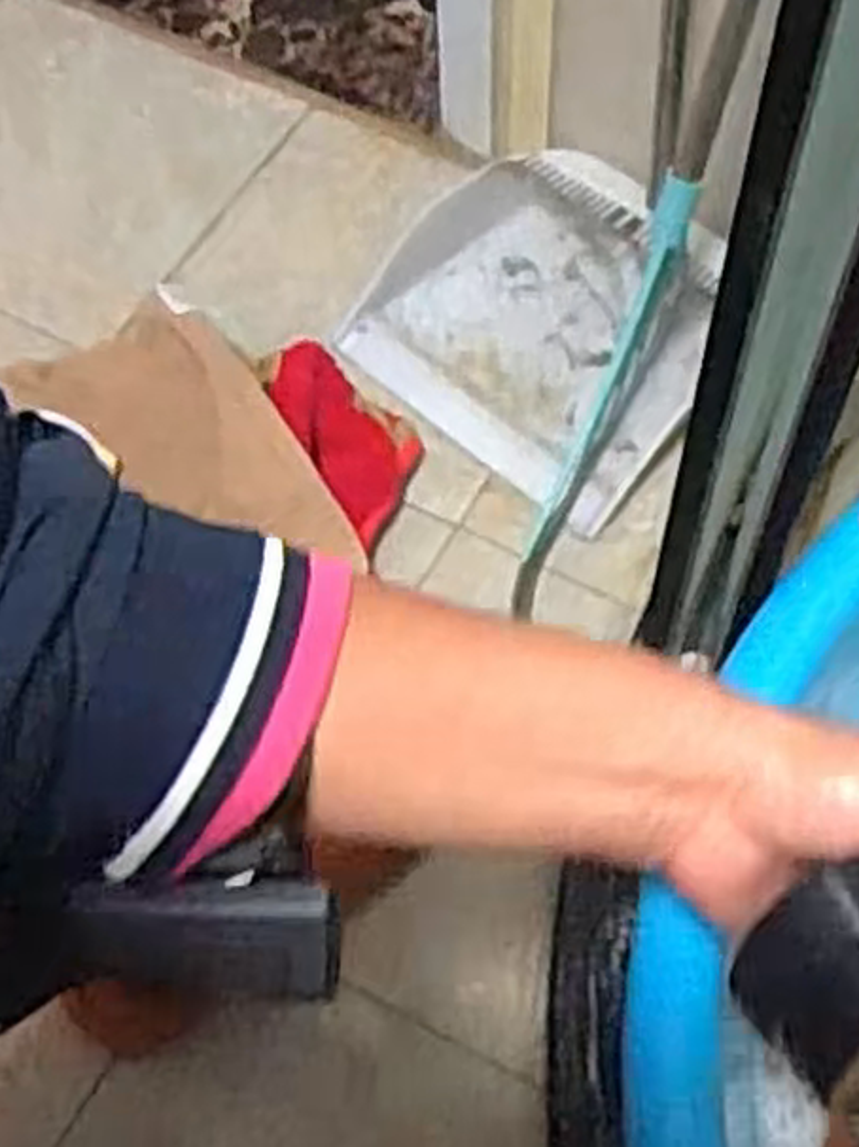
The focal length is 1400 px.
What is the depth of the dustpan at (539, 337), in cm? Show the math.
Endpoints: (412, 224), (682, 423)
Actual size ≈ 24.4 cm
Apparent size = √((682 - 412)² + (423 - 224)²) = 335 px
Distance from the camera = focal length · actual size / apparent size = 1400 · 24.4 / 335 = 102.0 cm
